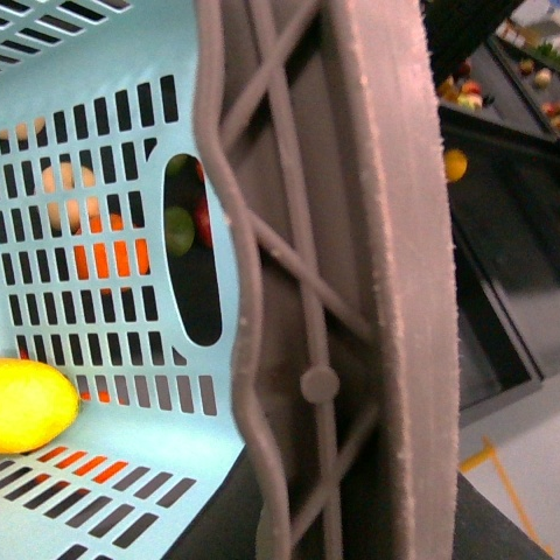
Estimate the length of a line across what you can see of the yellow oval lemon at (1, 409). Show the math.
True span ≈ 5.5 cm
Edge pixels: (1, 357), (1, 454)
Span in pixels = 454 - 357 = 97 px
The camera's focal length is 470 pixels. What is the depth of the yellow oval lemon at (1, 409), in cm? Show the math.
Depth = focal length * true span / span in pixels = 470 * 5.5 / 97 = 26.6 cm
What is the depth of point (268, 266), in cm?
6.8
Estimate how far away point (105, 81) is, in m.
0.249
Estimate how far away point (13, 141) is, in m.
0.275
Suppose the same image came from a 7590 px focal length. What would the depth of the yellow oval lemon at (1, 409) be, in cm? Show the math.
Depth = focal length * true span / span in pixels = 7590 * 5.5 / 97 = 430.4 cm
